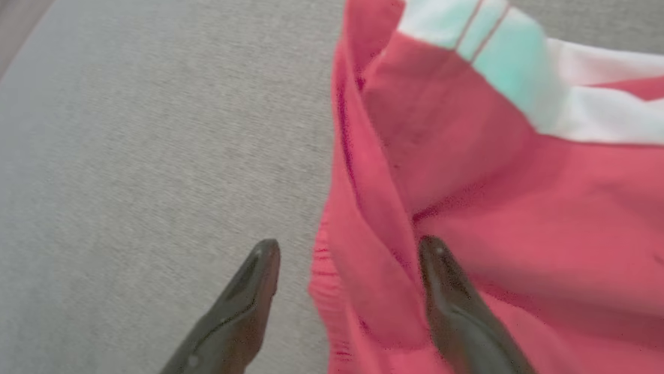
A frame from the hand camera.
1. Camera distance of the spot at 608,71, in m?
0.135 m
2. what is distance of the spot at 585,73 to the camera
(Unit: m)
0.138 m
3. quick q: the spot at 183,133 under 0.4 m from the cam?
yep
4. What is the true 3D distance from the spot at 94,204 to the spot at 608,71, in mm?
285 mm
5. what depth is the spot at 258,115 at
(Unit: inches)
8.1 in
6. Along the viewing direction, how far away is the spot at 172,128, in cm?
23.5 cm
